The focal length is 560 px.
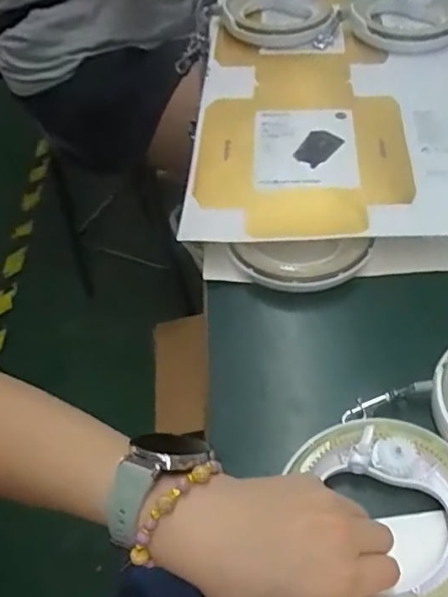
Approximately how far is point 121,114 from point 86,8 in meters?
0.162

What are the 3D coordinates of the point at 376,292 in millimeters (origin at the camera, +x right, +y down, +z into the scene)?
(133, -3, 470)

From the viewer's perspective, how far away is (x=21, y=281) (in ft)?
5.530

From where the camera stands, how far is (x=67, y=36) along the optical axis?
1001mm

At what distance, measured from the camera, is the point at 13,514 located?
1145mm

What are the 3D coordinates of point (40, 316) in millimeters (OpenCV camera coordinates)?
(-473, 65, 1615)

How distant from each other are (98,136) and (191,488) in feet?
3.232

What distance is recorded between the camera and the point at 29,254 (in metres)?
1.734

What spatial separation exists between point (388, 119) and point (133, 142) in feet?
2.196

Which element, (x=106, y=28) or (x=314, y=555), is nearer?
(x=314, y=555)

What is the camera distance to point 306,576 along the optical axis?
0.246 meters

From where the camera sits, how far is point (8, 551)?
43.39 inches

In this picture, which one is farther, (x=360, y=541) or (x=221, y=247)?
(x=221, y=247)

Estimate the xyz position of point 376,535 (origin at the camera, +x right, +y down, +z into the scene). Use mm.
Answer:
(83, 129, 277)

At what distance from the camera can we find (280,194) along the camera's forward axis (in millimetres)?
522

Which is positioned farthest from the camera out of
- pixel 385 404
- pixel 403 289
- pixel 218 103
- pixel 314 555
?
pixel 218 103

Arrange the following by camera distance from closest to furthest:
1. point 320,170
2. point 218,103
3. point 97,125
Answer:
point 320,170 → point 218,103 → point 97,125

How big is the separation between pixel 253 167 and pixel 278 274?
120 mm

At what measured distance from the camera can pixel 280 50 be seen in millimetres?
705

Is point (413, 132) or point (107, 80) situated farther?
point (107, 80)

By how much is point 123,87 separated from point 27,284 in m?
0.819

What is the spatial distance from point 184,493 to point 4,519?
3.389ft

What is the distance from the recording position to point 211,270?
0.484m
